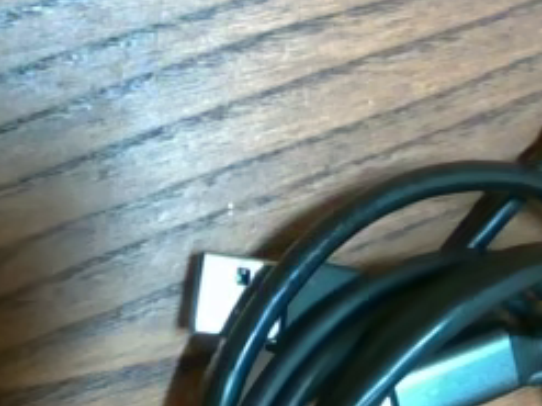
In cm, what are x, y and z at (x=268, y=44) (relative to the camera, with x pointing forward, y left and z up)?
(11.1, 0.1, 2.4)

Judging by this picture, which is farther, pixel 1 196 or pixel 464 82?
pixel 464 82

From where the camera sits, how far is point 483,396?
111 millimetres

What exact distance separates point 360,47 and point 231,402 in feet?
0.194

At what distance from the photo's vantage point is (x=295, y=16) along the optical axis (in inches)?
4.42

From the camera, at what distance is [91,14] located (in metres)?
0.100

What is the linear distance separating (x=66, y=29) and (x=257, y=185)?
0.116ft

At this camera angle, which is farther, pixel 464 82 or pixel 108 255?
pixel 464 82

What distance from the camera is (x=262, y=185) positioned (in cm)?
11.1

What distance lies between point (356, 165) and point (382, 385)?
0.118 feet

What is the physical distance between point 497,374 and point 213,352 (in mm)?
44

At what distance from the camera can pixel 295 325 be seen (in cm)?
10.7

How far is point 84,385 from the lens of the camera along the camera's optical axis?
0.100m

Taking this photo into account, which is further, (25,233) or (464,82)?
(464,82)

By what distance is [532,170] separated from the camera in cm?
12.4

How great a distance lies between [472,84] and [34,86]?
0.072 meters

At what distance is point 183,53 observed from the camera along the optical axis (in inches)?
4.14

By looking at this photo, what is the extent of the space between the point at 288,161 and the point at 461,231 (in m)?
0.034

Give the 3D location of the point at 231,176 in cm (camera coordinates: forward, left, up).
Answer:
(10.9, 0.6, 0.4)

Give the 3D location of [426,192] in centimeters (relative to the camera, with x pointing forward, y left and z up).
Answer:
(11.6, -2.5, 0.2)

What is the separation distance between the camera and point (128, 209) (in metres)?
0.102
